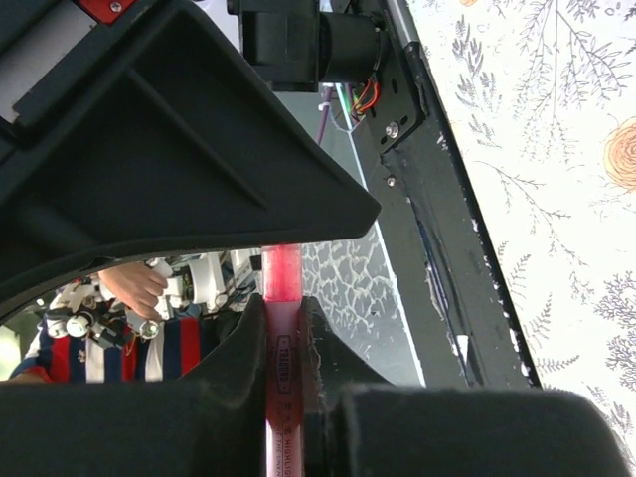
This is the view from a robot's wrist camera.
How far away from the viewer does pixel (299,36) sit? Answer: 13.8 in or so.
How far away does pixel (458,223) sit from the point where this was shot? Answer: Close to 14.4 in.
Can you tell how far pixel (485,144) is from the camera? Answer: About 13.1 in.
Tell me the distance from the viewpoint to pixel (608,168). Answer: 10.2 in.
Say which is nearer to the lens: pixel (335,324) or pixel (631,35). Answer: Pixel (631,35), I think.
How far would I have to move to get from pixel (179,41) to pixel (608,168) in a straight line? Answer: Just about 10.0 in.
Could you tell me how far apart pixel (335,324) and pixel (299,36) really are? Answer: It comes to 14.3 in.
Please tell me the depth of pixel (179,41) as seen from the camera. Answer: The depth is 4.1 in.
